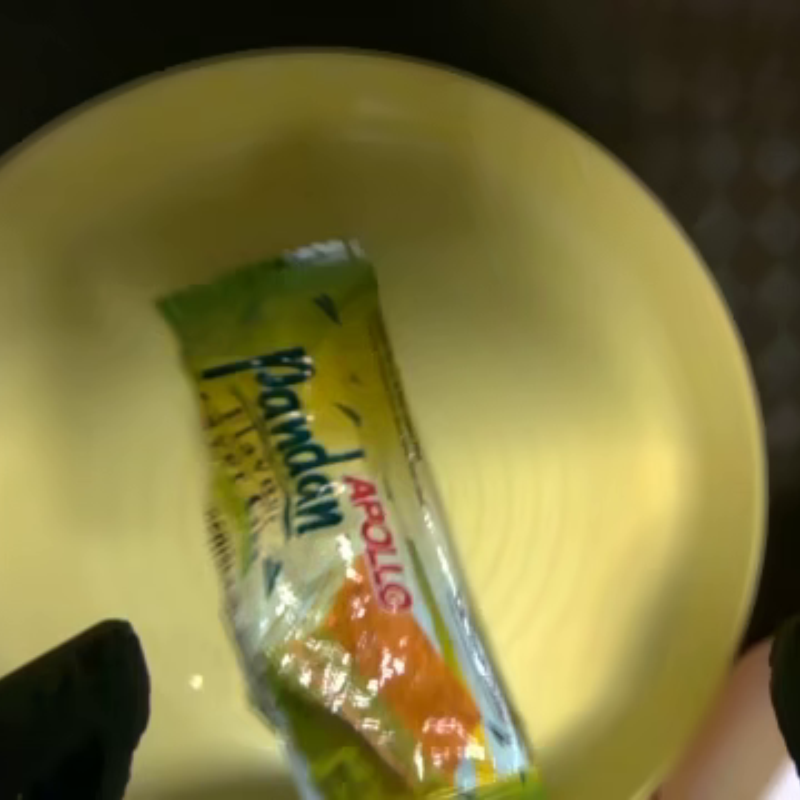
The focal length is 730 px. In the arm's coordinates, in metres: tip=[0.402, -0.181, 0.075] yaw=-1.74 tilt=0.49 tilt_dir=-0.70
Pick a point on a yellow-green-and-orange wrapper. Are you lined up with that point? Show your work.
Yellow-green-and-orange wrapper: pixel (321, 534)
Where the gripper would land: (371, 545)
Gap right in the image ≈ -0.011 m
Gap up in the image ≈ 0.002 m
Image right, in the arm's axes = (cos(yaw), sin(yaw)) = (cos(-1.74), sin(-1.74)) = (-0.168, -0.986)
Image up, in the arm's axes = (-sin(yaw), cos(yaw)) = (0.986, -0.168)
Move = gap right × image right + gap up × image up = -0.011 × (-0.168, -0.986) + 0.002 × (0.986, -0.168) = (0.004, 0.011) m
Target = tip + move = (0.402, -0.181) + (0.004, 0.011) = (0.406, -0.170) m
Length of the move = √(0.004² + 0.011²) = 0.012 m
Lined up (within 0.02 m)? 0.012 < 0.02, so yes
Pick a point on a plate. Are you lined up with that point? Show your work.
Plate: pixel (603, 423)
Where the gripper would land: (371, 545)
Gap right in the image ≈ 0.056 m
Gap up in the image ≈ 0.026 m
Image right, in the arm's axes = (cos(yaw), sin(yaw)) = (cos(-1.74), sin(-1.74)) = (-0.168, -0.986)
Image up, in the arm's axes = (-sin(yaw), cos(yaw)) = (0.986, -0.168)
Move = gap right × image right + gap up × image up = 0.056 × (-0.168, -0.986) + 0.026 × (0.986, -0.168) = (0.016, -0.060) m
Target = tip + move = (0.402, -0.181) + (0.016, -0.060) = (0.418, -0.241) m
Length of the move = √(0.016² + (-0.060)²) = 0.062 m
Lined up (within 0.02 m)? 0.062 ≥ 0.02, so no
